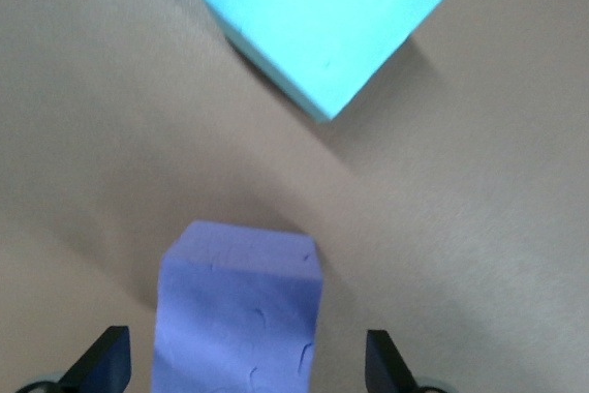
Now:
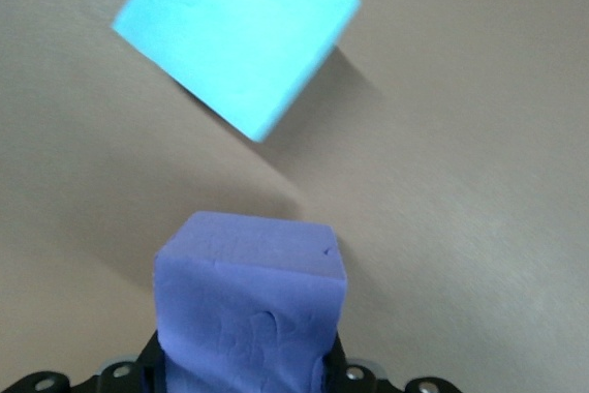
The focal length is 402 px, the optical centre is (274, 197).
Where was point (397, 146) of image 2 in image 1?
[459, 137]
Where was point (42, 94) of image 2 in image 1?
[100, 56]
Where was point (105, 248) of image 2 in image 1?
[151, 218]
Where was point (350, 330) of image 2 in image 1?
[391, 320]
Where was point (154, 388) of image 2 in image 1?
on the gripper
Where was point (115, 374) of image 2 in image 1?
on the gripper
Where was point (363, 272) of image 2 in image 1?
[410, 263]
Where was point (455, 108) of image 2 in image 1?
[523, 102]
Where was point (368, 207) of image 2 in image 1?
[422, 197]
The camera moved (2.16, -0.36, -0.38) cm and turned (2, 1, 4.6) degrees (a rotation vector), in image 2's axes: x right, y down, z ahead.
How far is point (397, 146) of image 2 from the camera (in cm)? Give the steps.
Match in image 1: (459, 137)
Lens distortion: small
With the camera's turn undone = (459, 137) rotated by (-2, -1, -4.6) degrees = (445, 138)
Disparity in x = 445 - 397 = 48 px
Pixels from centre = 445 - 274 = 171 px
Depth = (focal length × move right - pixels from centre × move ahead) / disparity = (402 × 2.16 - 171 × (-0.38)) / 48 = (868.32 - (-64.98)) / 48 = 933.3 / 48 = 19.4 cm
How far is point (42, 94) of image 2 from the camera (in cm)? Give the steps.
Match in image 1: (100, 56)
Lens distortion: small
With the camera's turn undone = (100, 56) rotated by (-2, -1, -4.6) degrees = (83, 85)
Disparity in x = 83 - 42 = 41 px
Pixels from centre = 83 - 274 = -191 px
Depth = (focal length × move right - pixels from centre × move ahead) / disparity = (402 × 2.16 - (-191) × (-0.38)) / 41 = (868.32 - 72.58) / 41 = 795.74 / 41 = 19.4 cm
